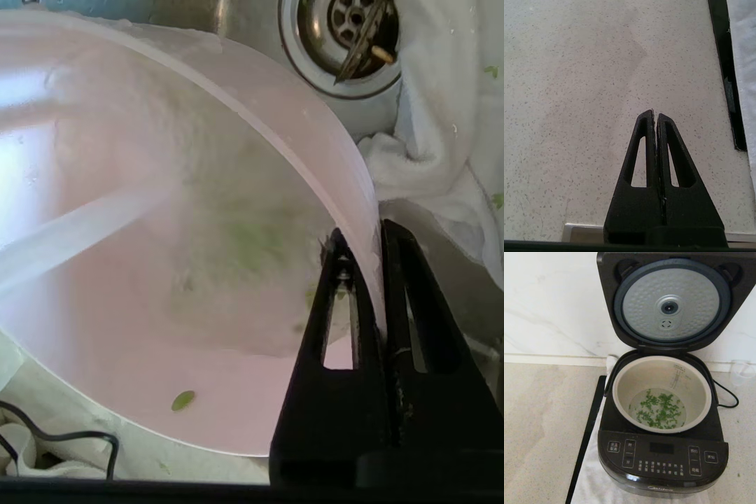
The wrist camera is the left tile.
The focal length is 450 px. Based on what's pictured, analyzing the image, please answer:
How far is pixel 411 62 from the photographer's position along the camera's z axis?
328 millimetres

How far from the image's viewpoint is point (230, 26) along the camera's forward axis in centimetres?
40.7

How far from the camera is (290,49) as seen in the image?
1.307 feet

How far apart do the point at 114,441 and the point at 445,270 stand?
0.371 metres

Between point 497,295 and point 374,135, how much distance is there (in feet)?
0.650

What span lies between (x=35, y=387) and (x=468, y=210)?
46.0 cm

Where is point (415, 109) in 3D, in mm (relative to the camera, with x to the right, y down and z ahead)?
(126, -110, 332)

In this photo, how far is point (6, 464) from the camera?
618 millimetres

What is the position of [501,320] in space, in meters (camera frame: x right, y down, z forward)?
(0.249, 0.069, 0.418)

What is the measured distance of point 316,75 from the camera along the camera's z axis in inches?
15.81

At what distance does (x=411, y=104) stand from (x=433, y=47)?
4.3cm

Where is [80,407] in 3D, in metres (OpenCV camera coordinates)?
(-0.163, 0.151, 0.470)

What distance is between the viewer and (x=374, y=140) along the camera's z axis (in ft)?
1.251

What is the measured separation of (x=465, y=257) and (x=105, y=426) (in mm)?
386

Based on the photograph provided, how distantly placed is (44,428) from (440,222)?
18.68 inches

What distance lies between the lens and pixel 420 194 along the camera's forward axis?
376mm

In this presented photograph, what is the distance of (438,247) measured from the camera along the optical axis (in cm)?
42.4

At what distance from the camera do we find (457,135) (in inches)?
13.13
